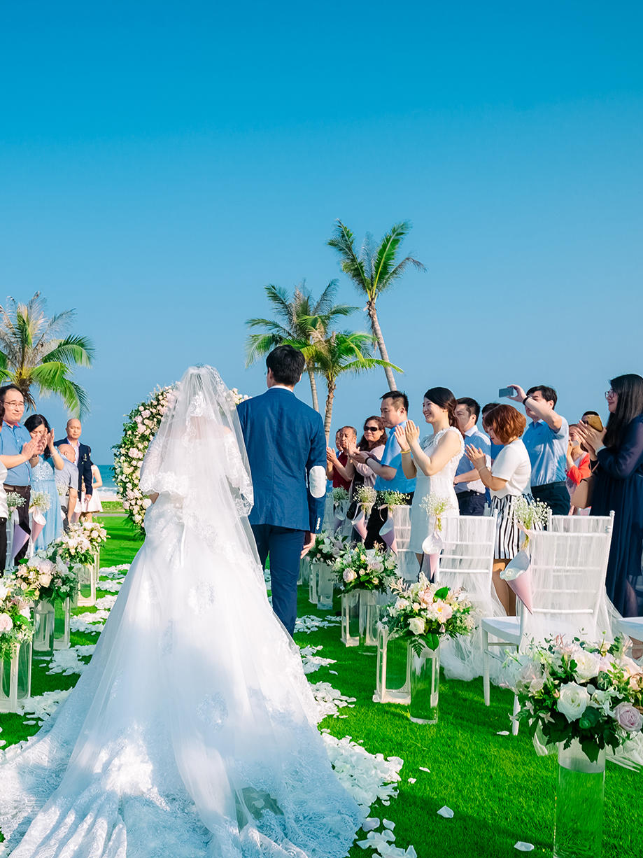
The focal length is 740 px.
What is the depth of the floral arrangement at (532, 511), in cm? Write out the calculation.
Edges: (513, 513), (552, 513)
Actual size ≈ 31.3 cm
Size in the image = 552 - 513 = 39 px
Distance from the camera = focal length * actual size / size in the image = 740 * 31.3 / 39 = 593.9 cm
